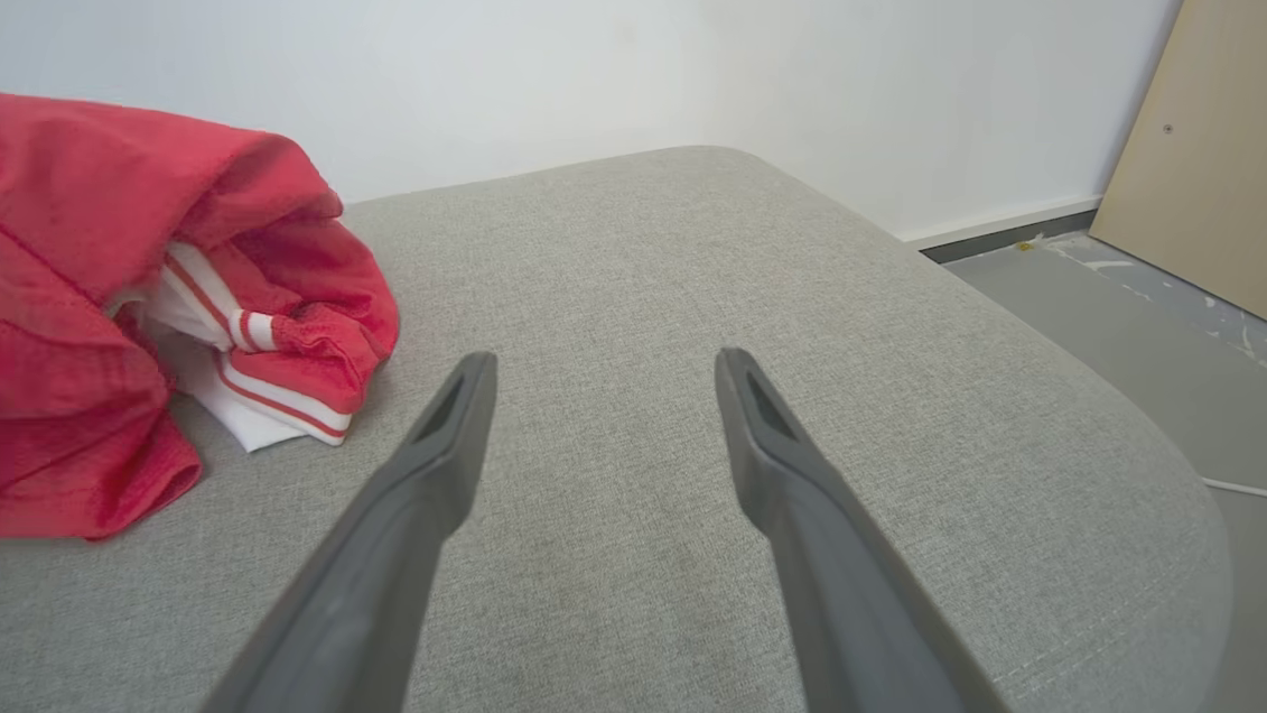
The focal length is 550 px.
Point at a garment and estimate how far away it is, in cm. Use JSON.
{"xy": [76, 297], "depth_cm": 18.2}
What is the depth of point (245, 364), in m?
0.230
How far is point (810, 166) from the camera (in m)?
0.787
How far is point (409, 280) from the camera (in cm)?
33.2
